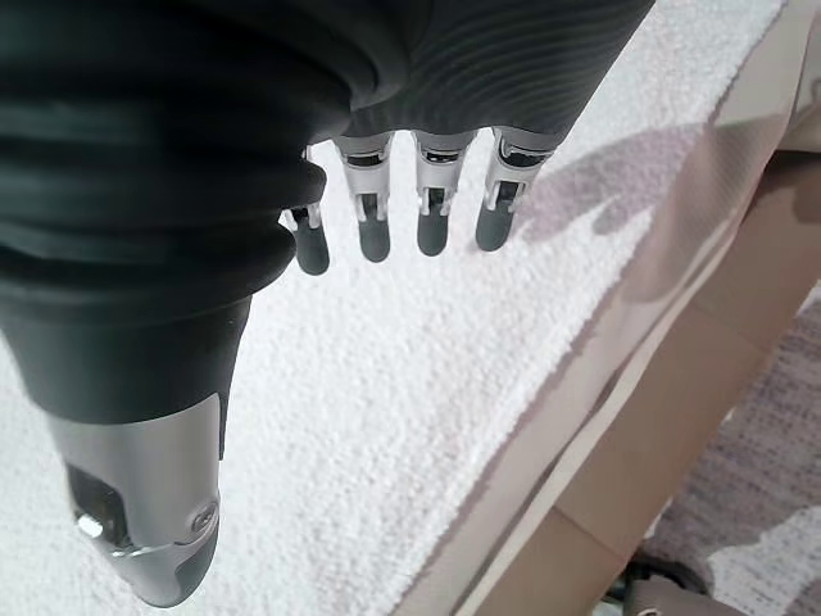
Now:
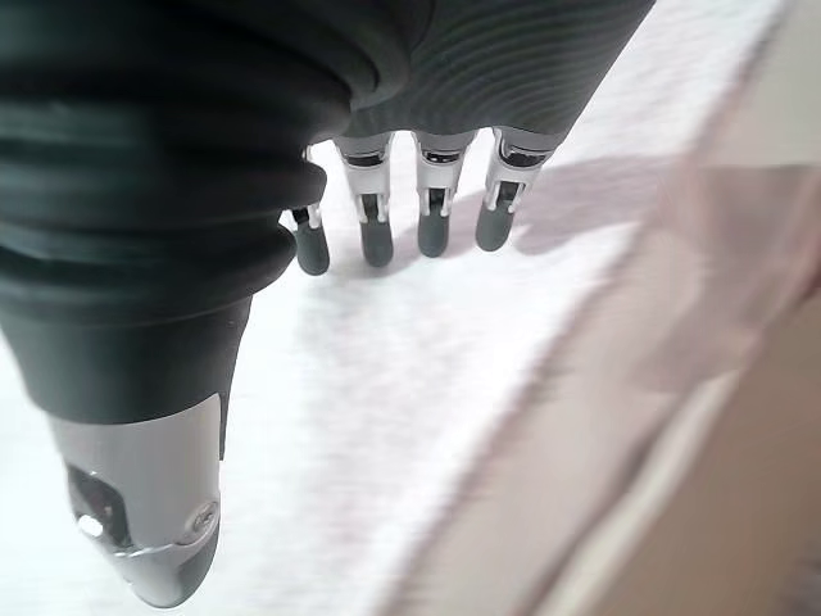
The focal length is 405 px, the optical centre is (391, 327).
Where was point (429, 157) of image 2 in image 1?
on the gripper
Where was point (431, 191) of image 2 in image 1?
on the gripper
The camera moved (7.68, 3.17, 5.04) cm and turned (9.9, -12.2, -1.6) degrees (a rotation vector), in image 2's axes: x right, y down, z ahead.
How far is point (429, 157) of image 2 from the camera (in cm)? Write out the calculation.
Match in image 1: it moves with the camera, so can't triangulate
Depth by eye ~ 12.3 cm
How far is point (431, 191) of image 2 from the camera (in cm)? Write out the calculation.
Match in image 1: it moves with the camera, so can't triangulate
Depth by eye ~ 13.8 cm
